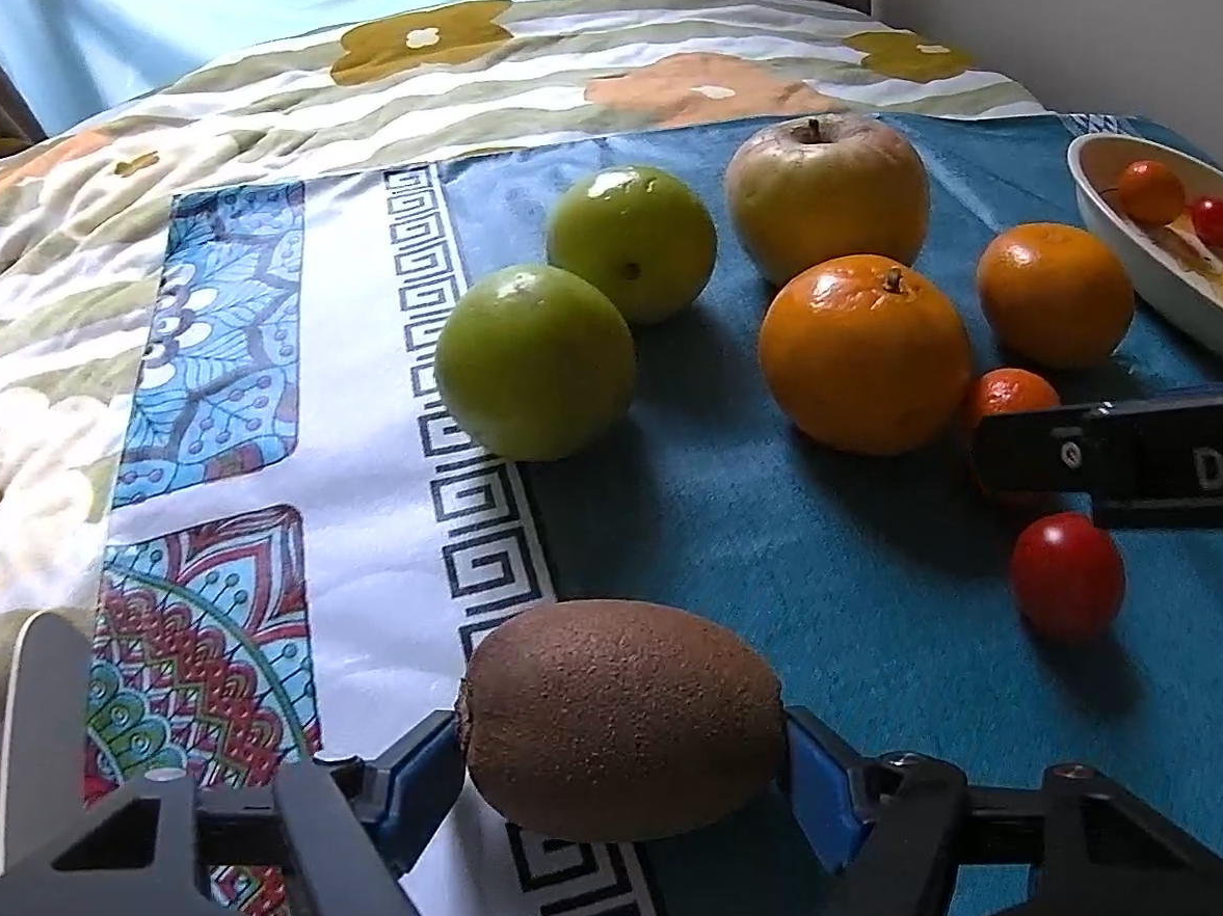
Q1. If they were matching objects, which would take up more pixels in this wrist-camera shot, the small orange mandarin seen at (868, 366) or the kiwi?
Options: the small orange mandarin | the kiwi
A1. the kiwi

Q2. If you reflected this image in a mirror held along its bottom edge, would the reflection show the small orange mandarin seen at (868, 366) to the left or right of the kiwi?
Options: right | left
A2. right

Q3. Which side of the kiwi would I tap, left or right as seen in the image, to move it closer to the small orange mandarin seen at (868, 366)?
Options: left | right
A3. left

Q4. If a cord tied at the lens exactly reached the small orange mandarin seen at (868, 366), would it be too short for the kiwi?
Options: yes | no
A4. no

